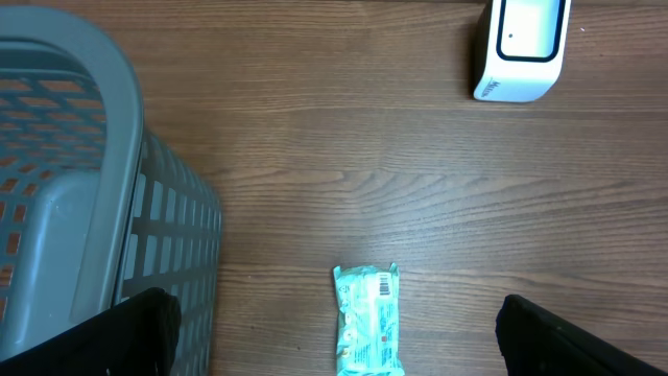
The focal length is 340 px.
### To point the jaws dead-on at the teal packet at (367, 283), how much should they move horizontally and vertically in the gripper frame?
You'd move 4 cm to the right and 20 cm down.

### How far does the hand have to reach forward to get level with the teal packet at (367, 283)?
24 cm more.

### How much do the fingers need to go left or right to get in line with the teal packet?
4 cm to the right, more or less.

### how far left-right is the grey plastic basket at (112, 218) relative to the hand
10 cm to the left, approximately.

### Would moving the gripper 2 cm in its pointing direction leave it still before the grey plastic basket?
yes

